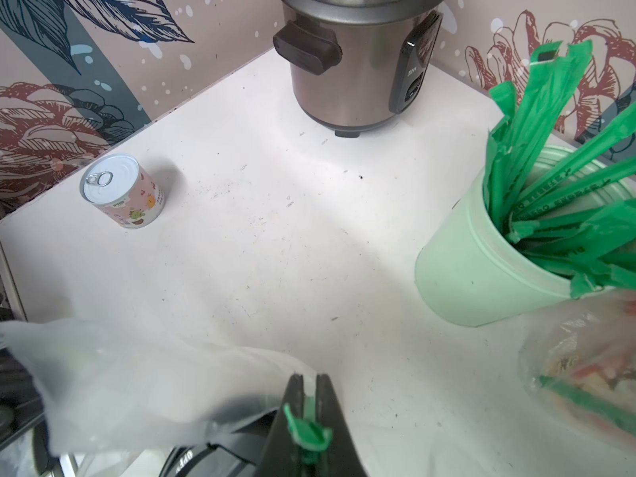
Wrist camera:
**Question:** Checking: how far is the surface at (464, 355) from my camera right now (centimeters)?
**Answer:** 29.7cm

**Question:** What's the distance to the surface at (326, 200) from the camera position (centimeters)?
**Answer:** 37.9cm

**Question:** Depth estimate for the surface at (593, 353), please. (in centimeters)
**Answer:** 23.4cm

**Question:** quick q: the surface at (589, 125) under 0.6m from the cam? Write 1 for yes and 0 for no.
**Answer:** 1

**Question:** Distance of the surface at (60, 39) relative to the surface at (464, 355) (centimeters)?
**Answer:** 65.2cm

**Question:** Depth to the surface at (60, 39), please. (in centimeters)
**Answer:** 36.4cm

